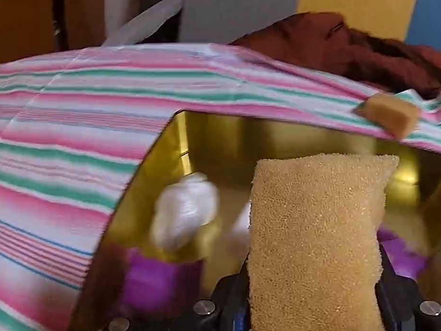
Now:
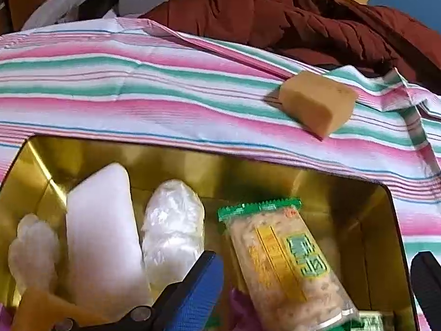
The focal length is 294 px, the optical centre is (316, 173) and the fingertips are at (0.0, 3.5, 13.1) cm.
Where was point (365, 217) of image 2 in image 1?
out of view
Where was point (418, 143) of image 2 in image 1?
out of view
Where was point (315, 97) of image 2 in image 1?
[393, 108]
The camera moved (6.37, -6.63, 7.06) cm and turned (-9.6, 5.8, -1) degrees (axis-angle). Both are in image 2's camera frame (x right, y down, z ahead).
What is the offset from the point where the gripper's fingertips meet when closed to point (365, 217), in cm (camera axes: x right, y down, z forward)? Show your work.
Same point in image 1: out of view, so can't triangulate
Depth: about 21.4 cm
Right of the camera: about 3.7 cm
Down from the camera: about 3.3 cm
From the fingertips = (right, down, depth) - fingertips = (3.7, 3.3, 21.4) - (0.0, 3.5, 13.1) = (3.7, -0.2, 8.3) cm
Between the fingers? no
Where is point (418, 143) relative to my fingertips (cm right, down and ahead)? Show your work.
Same point in image 1: out of view, so can't triangulate
Depth: about 31.9 cm
Right of the camera: about 11.6 cm
Down from the camera: about -3.4 cm
From the fingertips = (right, down, depth) - fingertips = (11.6, -3.4, 31.9) - (0.0, 3.5, 13.1) = (11.6, -6.9, 18.8) cm
Between the fingers? no
